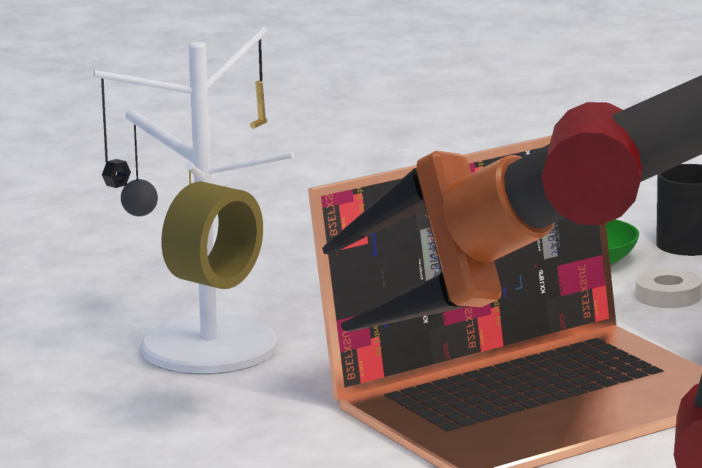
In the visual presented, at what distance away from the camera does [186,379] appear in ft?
9.32

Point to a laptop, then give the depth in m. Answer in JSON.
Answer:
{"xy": [496, 357], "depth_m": 2.849}

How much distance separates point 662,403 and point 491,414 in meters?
0.17

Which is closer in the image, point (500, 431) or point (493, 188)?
point (493, 188)

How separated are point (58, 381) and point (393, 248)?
372 mm

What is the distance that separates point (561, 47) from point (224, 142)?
625 mm

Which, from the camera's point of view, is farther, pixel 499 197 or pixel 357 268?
pixel 357 268

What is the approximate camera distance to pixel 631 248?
3.12 m

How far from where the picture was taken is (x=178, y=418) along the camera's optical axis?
108.14 inches

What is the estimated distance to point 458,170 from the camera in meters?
2.32

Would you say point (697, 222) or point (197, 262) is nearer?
point (197, 262)

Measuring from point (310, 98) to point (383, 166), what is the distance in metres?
0.32

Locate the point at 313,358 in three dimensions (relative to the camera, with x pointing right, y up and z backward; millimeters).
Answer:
(-39, -129, -2889)

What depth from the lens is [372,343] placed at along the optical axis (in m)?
2.77

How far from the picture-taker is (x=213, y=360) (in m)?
2.85

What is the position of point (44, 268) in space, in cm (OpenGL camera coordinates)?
(-34.6, -3.9, -316.4)

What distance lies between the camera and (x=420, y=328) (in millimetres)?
2800

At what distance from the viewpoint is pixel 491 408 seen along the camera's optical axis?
272.1 centimetres
